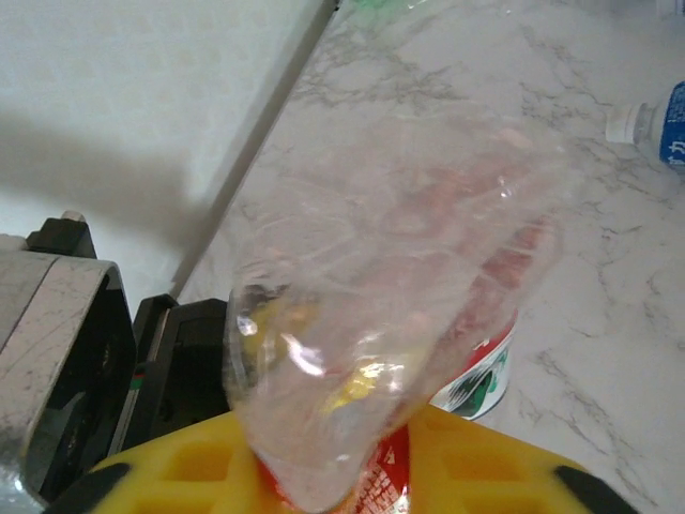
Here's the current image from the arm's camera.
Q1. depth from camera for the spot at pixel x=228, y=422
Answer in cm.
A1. about 8 centimetres

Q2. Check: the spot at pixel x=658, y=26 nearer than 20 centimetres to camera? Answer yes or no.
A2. no

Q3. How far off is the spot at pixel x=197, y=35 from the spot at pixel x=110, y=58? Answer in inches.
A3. about 5 inches

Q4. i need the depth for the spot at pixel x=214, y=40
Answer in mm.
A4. about 683 millimetres

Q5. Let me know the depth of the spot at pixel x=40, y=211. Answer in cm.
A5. about 61 centimetres

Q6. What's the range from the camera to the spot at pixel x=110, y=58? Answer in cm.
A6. about 60 centimetres

